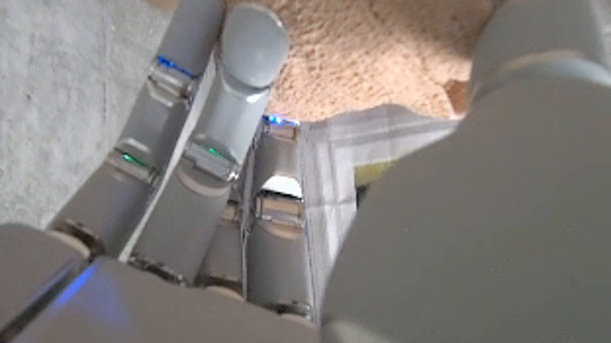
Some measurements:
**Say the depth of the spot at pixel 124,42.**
Roughly 614 millimeters.

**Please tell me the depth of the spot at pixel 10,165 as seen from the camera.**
Roughly 427 millimeters.

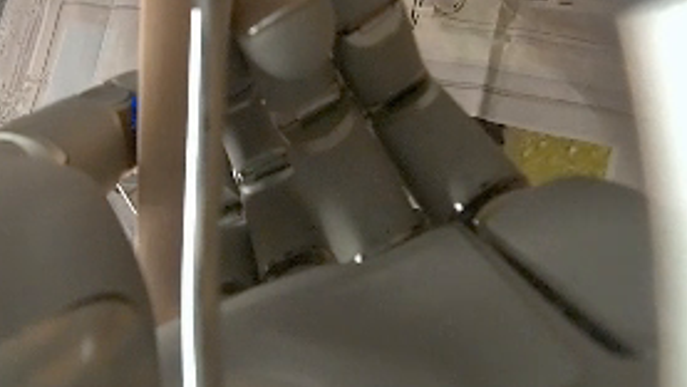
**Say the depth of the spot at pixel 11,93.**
Roughly 588 millimeters.

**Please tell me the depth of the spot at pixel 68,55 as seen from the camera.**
Roughly 556 millimeters.

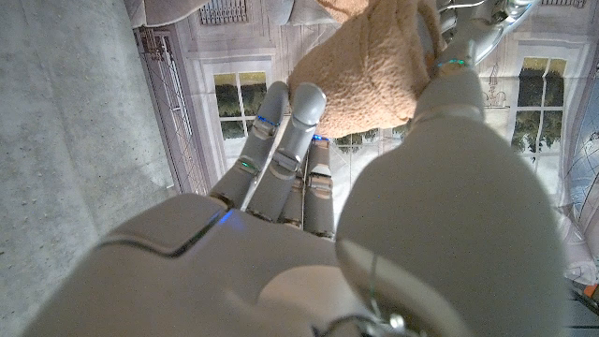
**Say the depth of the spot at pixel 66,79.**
Roughly 512 millimeters.

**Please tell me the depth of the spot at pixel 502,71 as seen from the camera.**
Roughly 568 millimeters.

